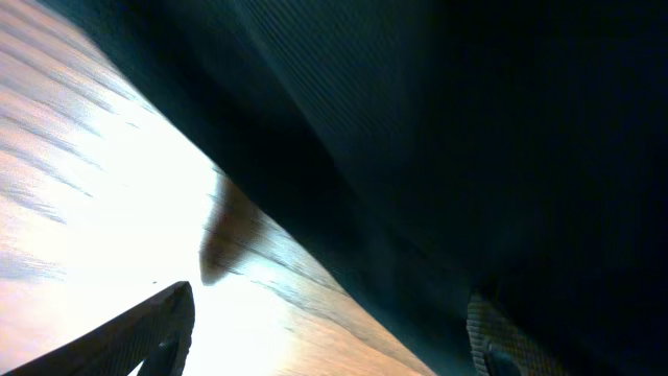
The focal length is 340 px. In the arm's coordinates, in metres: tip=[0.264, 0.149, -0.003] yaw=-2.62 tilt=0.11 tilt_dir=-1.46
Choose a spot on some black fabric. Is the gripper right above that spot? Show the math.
Black fabric: at (436, 130)
Where the gripper would land: (328, 285)
Offset right in the image: about 0.025 m
Offset up in the image: about 0.050 m
Image right, in the arm's axes = (cos(yaw), sin(yaw)) = (cos(-2.62), sin(-2.62)) = (-0.867, -0.498)
Image up, in the arm's axes = (-sin(yaw), cos(yaw)) = (0.498, -0.867)
Move = offset right * image right + offset up * image up = 0.025 * (-0.867, -0.498) + 0.050 * (0.498, -0.867) = (0.003, -0.056) m
Goal = tip + move = (0.264, 0.149) + (0.003, -0.056) = (0.267, 0.093) m
Length of the move = sqrt(0.003^2 + (-0.056)^2) = 0.056 m
Lined up (within 0.02 m)? 0.056 >= 0.02, so no
